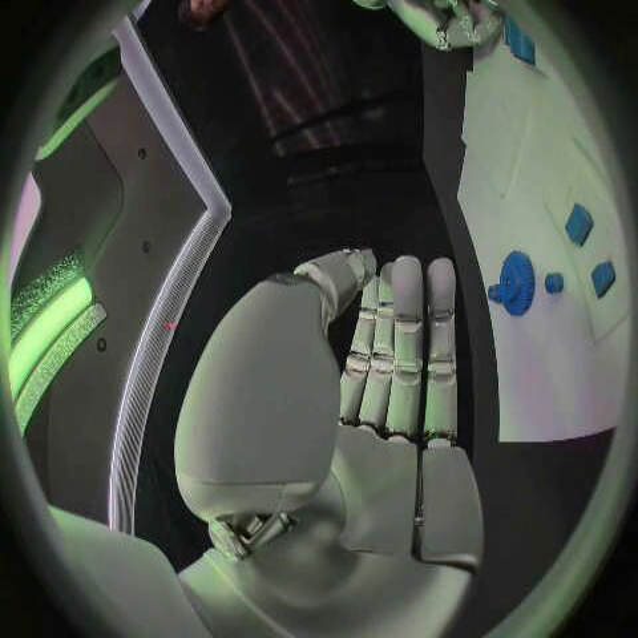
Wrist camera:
[request] If I'm looking through this camera, how far away is the spot at (202, 215)? (in centimetres)
[reply] 131.2
[request] How far is the spot at (202, 215) away from the spot at (181, 289)? (in centimetres)
[reply] 57.4
[request] Give me the depth of the spot at (177, 243). (in centimetres)
[reply] 114.1
[request] For this image, determine the depth of the spot at (188, 239). (in centimetres)
[reply] 121.4
[request] i need the depth for the spot at (186, 258)
(in centimetres)
[reply] 119.0
[request] Roughly how far is the spot at (208, 229) from the spot at (186, 258) in the actual scene? (in centimetres)
[reply] 29.2
